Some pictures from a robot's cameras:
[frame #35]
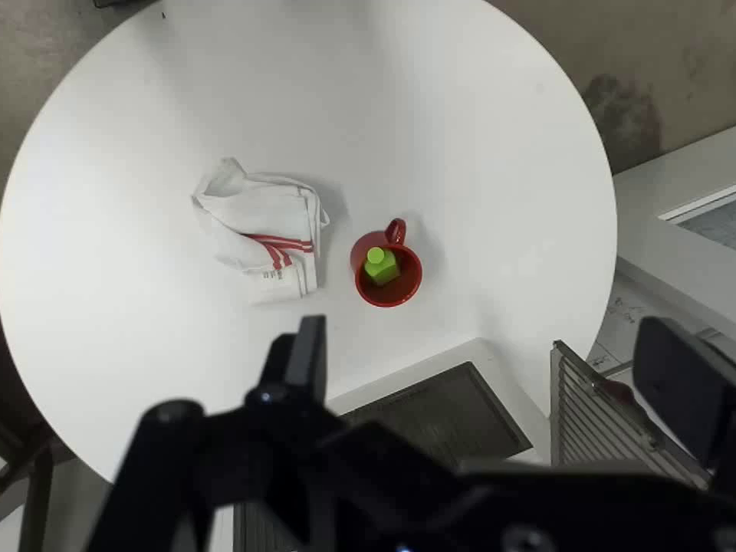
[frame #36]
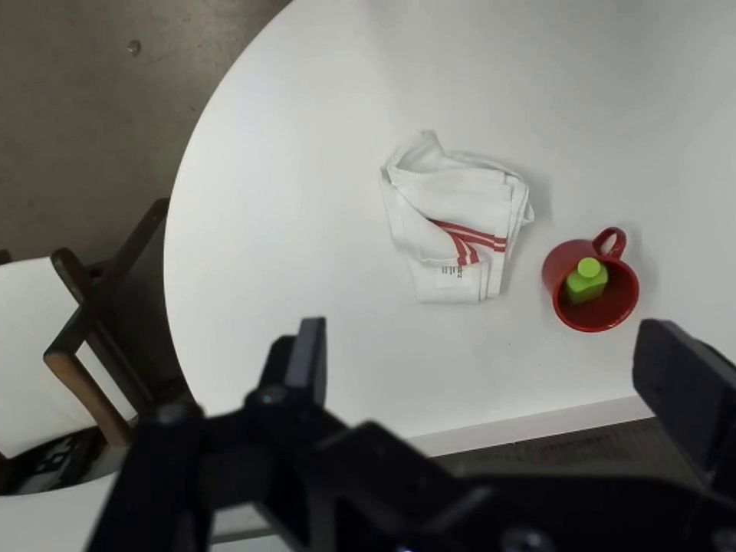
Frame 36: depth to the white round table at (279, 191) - 70.9cm
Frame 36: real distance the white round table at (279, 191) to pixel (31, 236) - 124.5cm
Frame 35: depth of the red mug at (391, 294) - 82.5cm
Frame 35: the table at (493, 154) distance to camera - 76.4cm
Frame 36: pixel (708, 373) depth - 12.7cm
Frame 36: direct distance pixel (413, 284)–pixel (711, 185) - 35.4cm
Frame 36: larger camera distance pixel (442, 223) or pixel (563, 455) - Pixel (563, 455)
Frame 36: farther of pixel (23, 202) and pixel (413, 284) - Pixel (23, 202)
